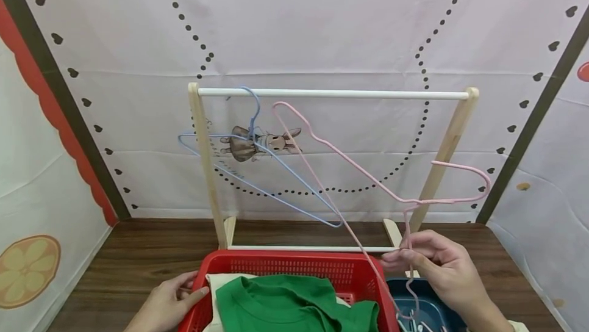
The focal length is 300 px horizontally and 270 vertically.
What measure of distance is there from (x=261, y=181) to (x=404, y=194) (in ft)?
1.181

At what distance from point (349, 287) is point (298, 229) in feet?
0.636

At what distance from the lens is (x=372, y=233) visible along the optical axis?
761mm

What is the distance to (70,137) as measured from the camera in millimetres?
606

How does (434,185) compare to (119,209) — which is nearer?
(434,185)

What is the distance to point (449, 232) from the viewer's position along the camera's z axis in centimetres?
79.4

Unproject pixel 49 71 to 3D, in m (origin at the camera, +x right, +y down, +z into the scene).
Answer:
(-0.436, -0.188, 0.533)

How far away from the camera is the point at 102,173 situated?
2.273 ft

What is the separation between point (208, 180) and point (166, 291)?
8.18 inches

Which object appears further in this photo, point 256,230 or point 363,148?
point 256,230

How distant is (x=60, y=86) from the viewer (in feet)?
1.829

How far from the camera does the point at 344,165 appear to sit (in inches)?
27.60

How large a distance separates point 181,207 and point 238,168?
0.248m

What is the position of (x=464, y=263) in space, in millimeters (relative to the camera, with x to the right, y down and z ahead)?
(205, 131, 357)

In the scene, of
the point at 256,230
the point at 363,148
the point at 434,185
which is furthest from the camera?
the point at 256,230

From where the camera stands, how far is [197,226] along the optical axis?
0.795m

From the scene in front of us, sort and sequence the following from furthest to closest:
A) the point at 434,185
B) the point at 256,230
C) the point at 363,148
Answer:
the point at 256,230, the point at 363,148, the point at 434,185

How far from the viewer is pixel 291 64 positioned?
54.0 cm

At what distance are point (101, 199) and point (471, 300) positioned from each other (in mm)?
766

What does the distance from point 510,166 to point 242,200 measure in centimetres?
63.7

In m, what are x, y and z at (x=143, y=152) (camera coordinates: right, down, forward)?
(-0.334, -0.033, 0.664)

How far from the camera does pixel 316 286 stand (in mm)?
601
